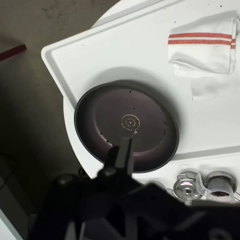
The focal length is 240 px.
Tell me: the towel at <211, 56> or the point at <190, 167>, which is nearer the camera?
towel at <211, 56>
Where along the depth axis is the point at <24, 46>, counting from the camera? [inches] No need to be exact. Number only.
62
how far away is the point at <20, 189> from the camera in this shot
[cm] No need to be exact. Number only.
242
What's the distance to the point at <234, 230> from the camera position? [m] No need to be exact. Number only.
0.07
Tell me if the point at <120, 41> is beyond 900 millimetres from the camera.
nope
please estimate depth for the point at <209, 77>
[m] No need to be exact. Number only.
0.58
